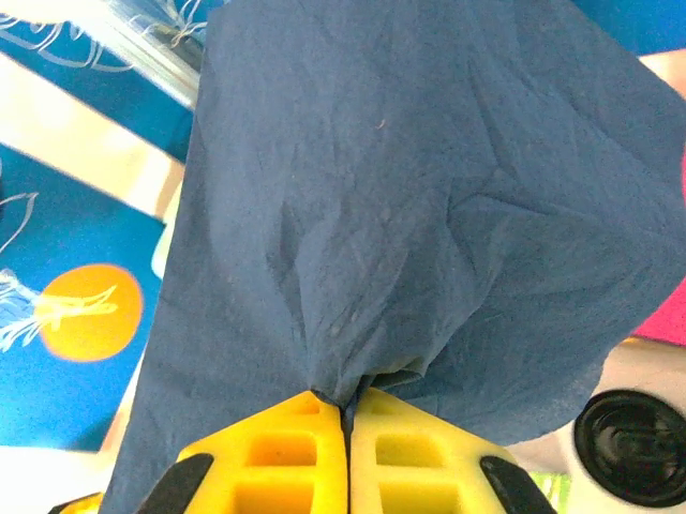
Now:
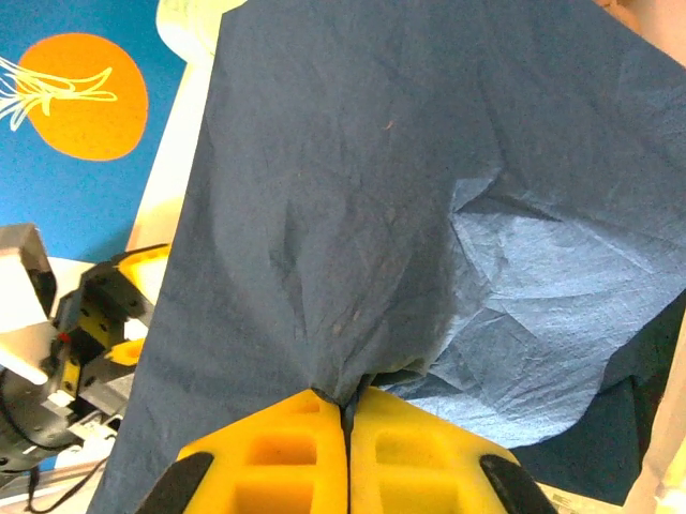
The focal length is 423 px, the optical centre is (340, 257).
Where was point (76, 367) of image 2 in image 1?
out of view
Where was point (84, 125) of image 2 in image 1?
[85, 333]
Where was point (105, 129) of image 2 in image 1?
[103, 334]
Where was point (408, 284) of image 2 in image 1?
moved
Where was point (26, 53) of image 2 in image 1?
[49, 285]
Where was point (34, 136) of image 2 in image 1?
[42, 348]
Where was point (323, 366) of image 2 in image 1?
moved
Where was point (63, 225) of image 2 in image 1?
[53, 420]
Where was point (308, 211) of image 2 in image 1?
moved
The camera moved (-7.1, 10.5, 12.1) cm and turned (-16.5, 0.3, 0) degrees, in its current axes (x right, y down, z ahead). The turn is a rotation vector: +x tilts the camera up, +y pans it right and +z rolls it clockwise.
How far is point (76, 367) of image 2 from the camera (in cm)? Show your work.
In image 1: out of view, so can't triangulate
Depth by eye ≈ 22.7 cm
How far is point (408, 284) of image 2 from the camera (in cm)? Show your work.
In image 1: it moved, so can't triangulate
Depth by eye ≈ 9.4 cm
